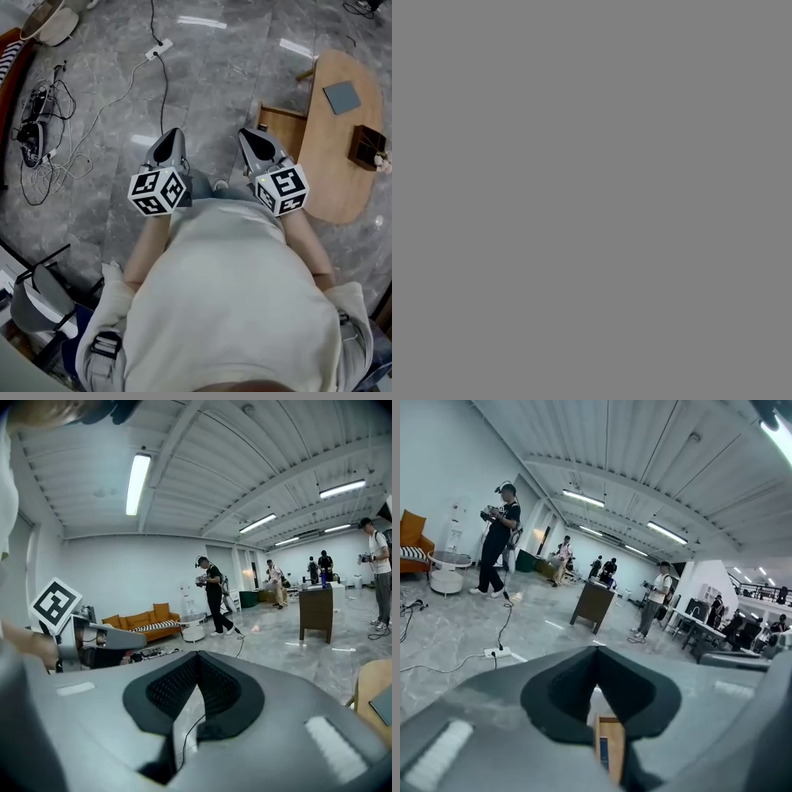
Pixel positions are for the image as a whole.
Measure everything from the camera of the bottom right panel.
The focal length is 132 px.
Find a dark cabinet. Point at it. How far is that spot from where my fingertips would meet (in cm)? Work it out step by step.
Where the fingertips would meet: pixel (602, 641), depth ≈ 11.0 cm
Dark cabinet: pixel (593, 605), depth ≈ 196.2 cm
Ahead = object depth - fingertip depth = 196.2 - 11.0 = 185.2 cm
Right of the fingertips ≈ 0.4 cm
Down from the fingertips ≈ 32.1 cm
Total distance = sqrt(ahead^2 + right^2 + down^2) = sqrt(185.2^2 + 0.4^2 + 32.1^2) = 188.0 cm
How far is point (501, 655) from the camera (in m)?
0.882
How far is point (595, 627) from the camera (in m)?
2.009
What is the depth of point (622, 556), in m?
4.585
